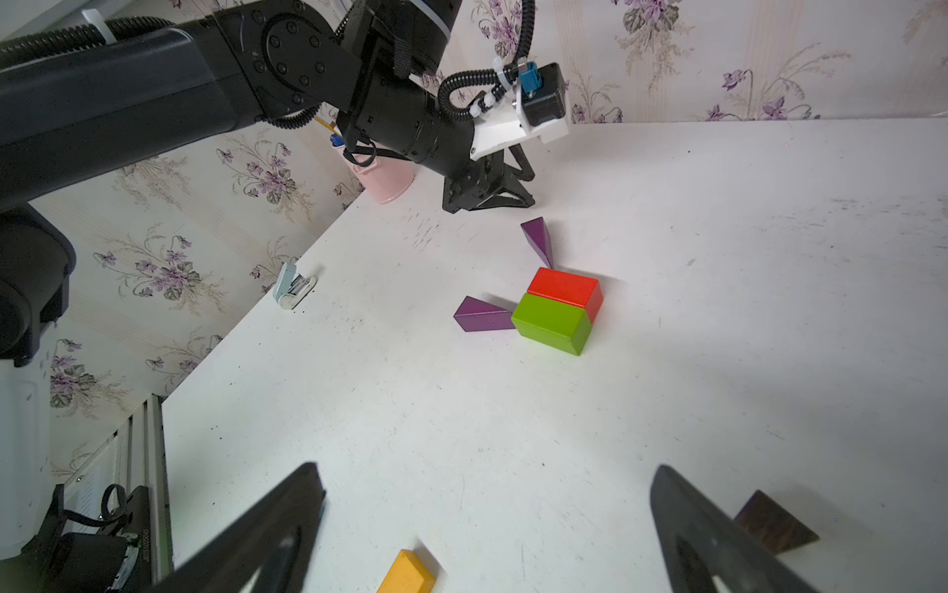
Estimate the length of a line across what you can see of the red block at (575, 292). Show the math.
Physical size ~ 6.3 cm
Edge pixels: (536, 274), (601, 304)
Apparent size = sqrt((601 - 536)**2 + (304 - 274)**2) = 72 px
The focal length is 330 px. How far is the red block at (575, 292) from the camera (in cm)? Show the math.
Distance = focal length * physical size / apparent size = 330 * 6.3 / 72 = 28.9 cm
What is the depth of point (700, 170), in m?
0.344
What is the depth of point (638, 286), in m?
0.299
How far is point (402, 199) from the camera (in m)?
0.597
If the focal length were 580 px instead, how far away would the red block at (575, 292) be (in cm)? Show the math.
Distance = focal length * physical size / apparent size = 580 * 6.3 / 72 = 50.8 cm
